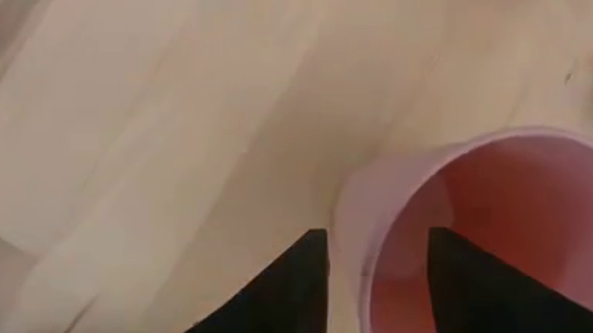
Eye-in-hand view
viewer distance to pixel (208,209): 21.0 cm.
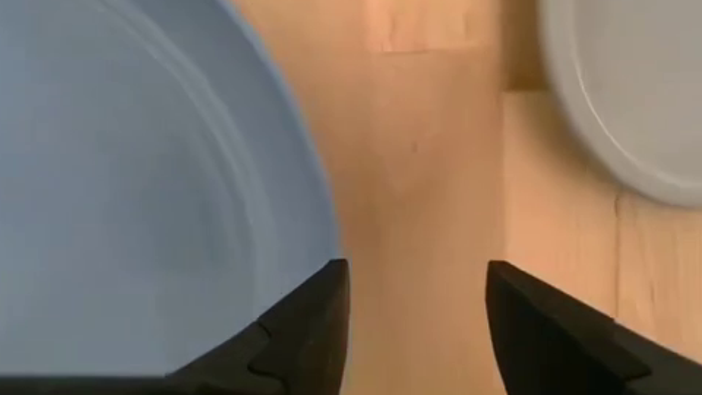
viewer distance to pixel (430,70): 15.8 cm.
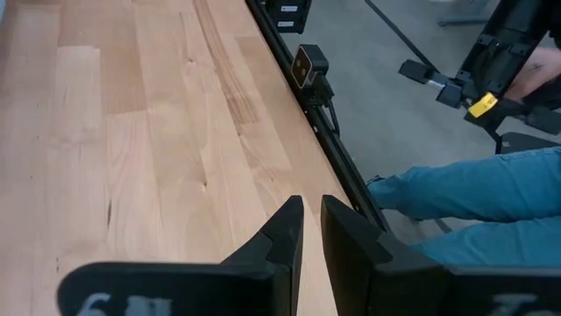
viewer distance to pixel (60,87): 33.1 cm.
